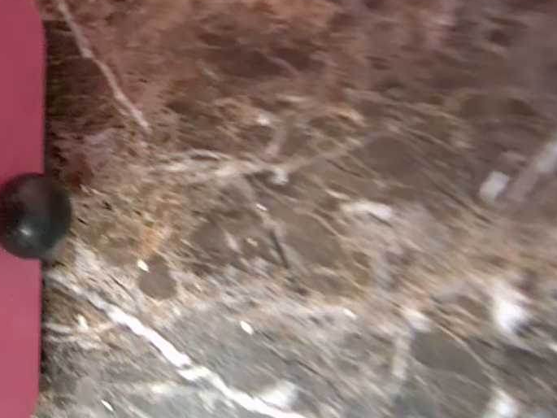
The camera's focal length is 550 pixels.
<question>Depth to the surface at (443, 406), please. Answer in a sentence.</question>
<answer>The camera is separated from the surface at (443, 406) by 19.8 centimetres.</answer>
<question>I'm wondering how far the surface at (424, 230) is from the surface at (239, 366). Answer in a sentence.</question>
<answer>The direct distance between the surface at (239, 366) and the surface at (424, 230) works out to 7.7 centimetres.</answer>
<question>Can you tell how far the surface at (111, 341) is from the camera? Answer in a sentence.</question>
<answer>From where the picture was taken, the surface at (111, 341) is about 21.7 centimetres away.</answer>
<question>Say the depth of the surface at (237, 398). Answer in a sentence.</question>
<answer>Measured from the camera, the surface at (237, 398) is 20.9 centimetres away.</answer>
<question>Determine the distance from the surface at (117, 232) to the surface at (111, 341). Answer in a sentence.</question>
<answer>The distance of the surface at (117, 232) from the surface at (111, 341) is about 4.2 centimetres.</answer>
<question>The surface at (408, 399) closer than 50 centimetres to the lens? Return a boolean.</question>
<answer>true</answer>
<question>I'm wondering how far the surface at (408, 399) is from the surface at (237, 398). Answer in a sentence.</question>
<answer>The distance of the surface at (237, 398) from the surface at (408, 399) is about 5.6 centimetres.</answer>
